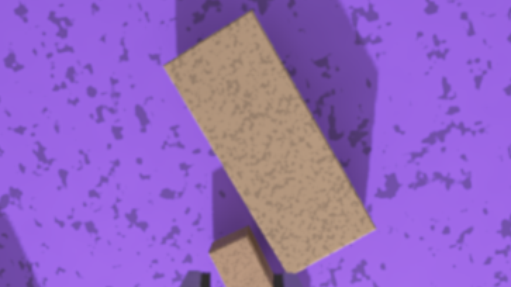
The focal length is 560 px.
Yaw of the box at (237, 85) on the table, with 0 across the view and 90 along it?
~59°
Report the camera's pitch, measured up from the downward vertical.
~6°
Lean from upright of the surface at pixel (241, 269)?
~90°
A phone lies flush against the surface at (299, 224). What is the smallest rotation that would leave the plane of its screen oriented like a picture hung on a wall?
~90°
